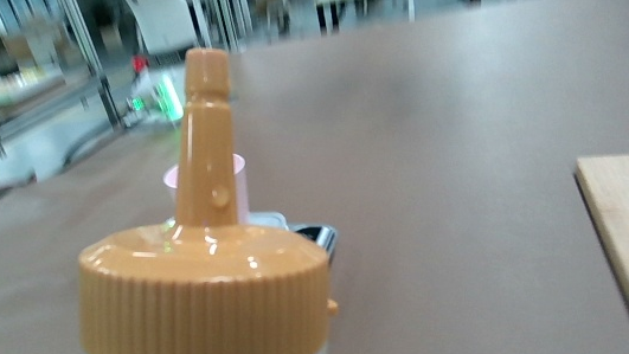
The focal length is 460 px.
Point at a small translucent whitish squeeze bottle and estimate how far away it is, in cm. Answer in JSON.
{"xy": [206, 308], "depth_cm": 8.1}
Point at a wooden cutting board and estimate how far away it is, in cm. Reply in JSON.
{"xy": [603, 177], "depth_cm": 46.1}
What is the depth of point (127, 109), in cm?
104.1
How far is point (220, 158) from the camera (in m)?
0.097
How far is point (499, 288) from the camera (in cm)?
39.0
